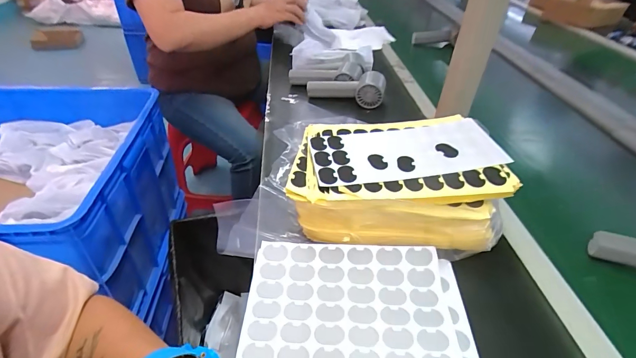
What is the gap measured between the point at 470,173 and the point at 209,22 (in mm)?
830

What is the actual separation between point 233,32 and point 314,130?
600 millimetres

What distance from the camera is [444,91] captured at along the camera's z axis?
60.9 cm

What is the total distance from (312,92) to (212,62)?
49.8 cm

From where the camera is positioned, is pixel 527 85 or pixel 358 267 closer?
pixel 358 267

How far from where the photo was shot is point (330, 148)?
0.418m

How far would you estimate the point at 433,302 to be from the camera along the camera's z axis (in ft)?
1.145

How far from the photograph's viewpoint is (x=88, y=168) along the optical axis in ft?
2.465

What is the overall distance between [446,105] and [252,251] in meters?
0.438

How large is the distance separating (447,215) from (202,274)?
2.544 feet

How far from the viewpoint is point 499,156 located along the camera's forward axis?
386mm

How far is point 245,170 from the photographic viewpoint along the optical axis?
1.038m

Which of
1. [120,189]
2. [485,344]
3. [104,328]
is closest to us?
[104,328]

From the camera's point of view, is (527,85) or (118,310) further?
(527,85)

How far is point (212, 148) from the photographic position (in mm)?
1066

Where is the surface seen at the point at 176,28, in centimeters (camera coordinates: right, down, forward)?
(-37.2, -39.7, 89.6)

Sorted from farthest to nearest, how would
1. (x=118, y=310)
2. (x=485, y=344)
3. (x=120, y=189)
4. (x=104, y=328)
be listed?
(x=120, y=189)
(x=485, y=344)
(x=118, y=310)
(x=104, y=328)

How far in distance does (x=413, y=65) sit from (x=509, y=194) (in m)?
0.850

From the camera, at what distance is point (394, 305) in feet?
1.140

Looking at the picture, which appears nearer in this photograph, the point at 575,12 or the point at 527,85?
the point at 527,85

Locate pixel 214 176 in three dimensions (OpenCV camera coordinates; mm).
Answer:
(-557, -16, 1828)

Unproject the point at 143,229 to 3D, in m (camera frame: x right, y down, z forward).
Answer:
(-0.399, 0.115, 0.777)

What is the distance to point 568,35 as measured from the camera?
1.317 m
